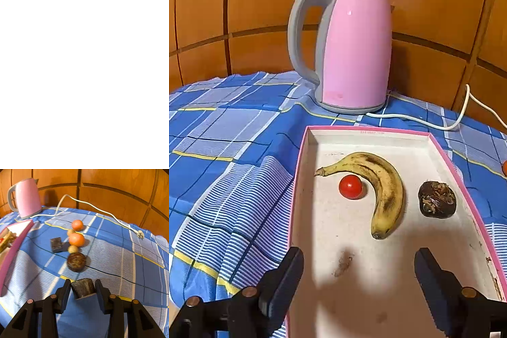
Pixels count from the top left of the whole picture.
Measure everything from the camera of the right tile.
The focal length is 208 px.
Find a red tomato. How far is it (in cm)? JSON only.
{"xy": [351, 187], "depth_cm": 21.5}
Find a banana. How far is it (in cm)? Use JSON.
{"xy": [383, 189], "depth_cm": 21.1}
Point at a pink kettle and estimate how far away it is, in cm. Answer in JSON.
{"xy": [353, 51], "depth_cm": 28.0}
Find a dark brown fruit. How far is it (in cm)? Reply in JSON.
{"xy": [437, 199], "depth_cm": 21.2}
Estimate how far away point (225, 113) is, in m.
0.352
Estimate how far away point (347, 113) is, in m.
0.361
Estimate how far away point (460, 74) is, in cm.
41.1
